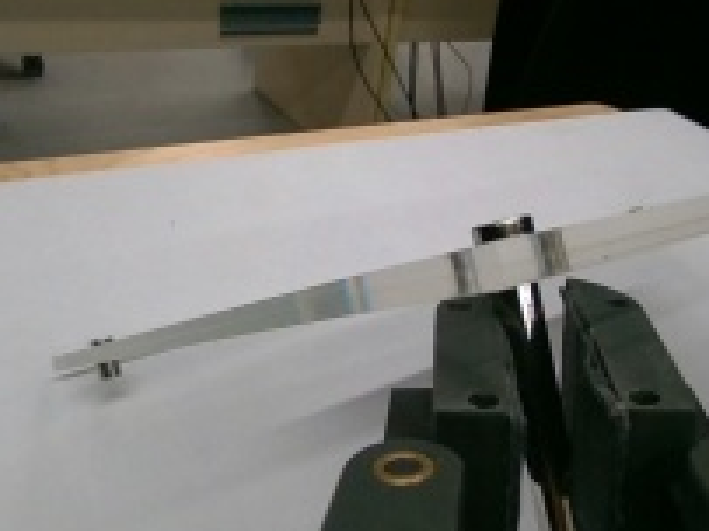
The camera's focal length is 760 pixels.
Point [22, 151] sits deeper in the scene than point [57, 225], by 129 centimetres.
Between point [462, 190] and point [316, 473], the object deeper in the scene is point [462, 190].
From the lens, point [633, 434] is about 7 centimetres away.
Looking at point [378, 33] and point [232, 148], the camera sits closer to point [232, 148].
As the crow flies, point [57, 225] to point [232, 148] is 14 centimetres.
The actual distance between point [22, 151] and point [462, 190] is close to 142 centimetres.
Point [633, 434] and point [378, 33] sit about 161 centimetres from each other.
